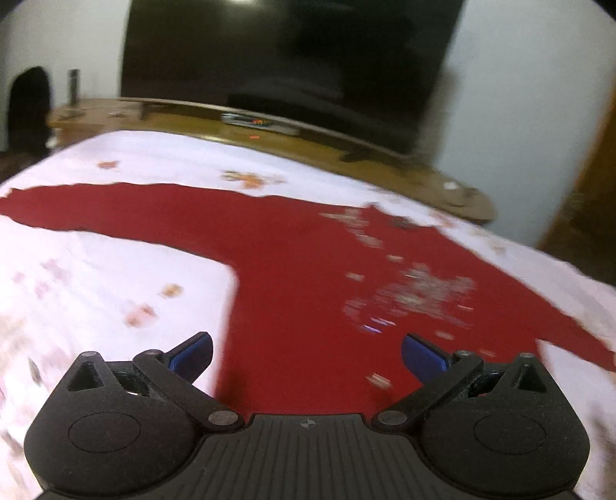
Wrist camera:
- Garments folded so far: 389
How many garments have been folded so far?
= So far, 389 garments have been folded.
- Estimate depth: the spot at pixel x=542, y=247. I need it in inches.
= 43.1
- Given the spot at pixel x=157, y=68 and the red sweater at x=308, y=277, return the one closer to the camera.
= red sweater at x=308, y=277
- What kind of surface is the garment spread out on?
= A bed with a floral white sheet
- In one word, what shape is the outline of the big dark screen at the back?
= Rectangular
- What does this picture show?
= A long-sleeved red top lies spread out on a white floral sheet in front of a black gripper, with a large dark screen and a wooden shelf behind.
